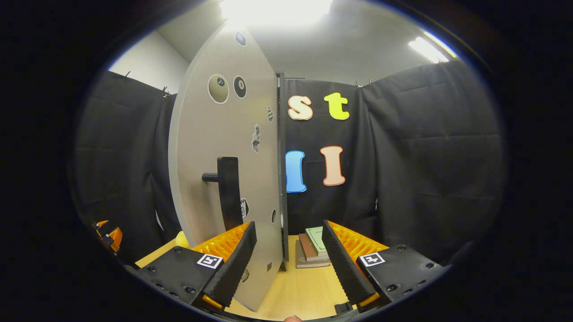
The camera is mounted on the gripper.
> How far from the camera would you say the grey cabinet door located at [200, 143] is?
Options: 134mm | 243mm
134mm
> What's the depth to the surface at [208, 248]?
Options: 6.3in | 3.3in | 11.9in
3.3in
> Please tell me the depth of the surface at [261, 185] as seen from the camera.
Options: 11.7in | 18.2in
11.7in
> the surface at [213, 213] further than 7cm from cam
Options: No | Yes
Yes
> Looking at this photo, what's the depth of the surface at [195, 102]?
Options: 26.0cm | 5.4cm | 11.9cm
11.9cm
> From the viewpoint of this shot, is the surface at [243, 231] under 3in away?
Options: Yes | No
No
